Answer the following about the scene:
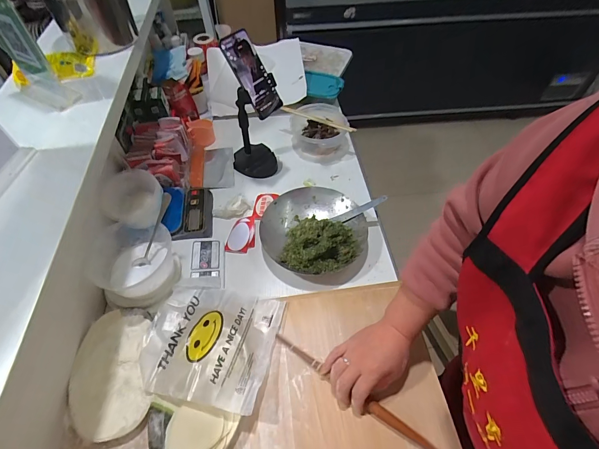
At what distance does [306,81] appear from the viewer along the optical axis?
3.284 ft

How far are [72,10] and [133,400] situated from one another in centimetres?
68.9

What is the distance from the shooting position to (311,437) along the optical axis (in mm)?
477

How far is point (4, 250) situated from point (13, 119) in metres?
0.28

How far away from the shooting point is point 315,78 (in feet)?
3.33

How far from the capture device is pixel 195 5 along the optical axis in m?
1.65

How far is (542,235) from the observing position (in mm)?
236

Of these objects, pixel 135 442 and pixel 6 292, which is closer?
pixel 6 292

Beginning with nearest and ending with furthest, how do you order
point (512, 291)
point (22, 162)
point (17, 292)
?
point (512, 291) < point (17, 292) < point (22, 162)

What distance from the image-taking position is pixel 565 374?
20.8cm

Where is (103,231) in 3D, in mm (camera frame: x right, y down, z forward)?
(-346, 12, 570)

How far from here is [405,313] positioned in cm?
48.3

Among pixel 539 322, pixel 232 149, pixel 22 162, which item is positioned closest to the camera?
pixel 539 322

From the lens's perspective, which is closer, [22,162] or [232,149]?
[22,162]

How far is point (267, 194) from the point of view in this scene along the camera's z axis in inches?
31.05

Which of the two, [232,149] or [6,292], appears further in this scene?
[232,149]

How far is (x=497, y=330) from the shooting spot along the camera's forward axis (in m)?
0.28

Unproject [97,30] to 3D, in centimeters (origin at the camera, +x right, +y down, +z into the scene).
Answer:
(-38.8, -37.2, 62.2)

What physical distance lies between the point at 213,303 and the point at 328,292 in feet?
0.71

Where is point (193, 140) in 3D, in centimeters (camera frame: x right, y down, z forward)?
(-28.6, -22.8, 87.7)

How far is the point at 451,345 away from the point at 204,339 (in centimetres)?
84.4

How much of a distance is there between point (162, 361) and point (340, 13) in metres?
1.70

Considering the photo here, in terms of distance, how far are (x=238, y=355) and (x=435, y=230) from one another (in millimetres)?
361
